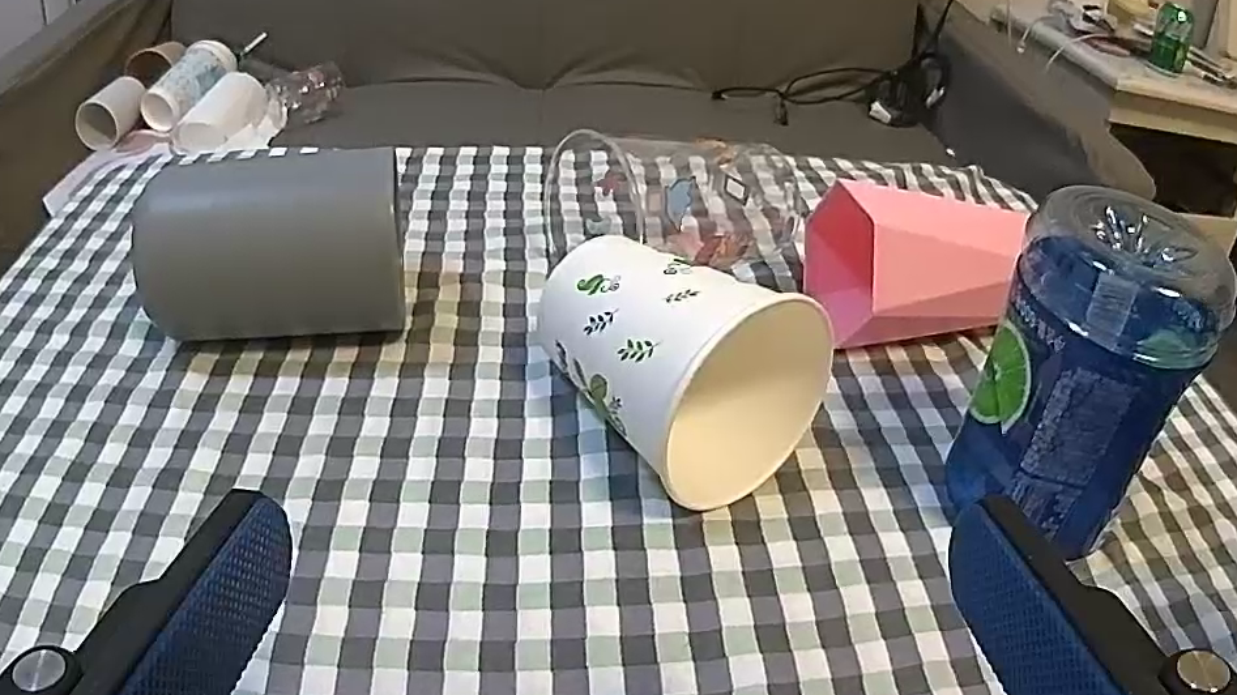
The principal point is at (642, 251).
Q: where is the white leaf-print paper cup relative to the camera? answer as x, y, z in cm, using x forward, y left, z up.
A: (26.2, -3.5, -3.8)
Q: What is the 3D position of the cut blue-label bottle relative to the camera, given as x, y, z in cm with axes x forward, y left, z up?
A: (18.3, -13.3, -0.7)
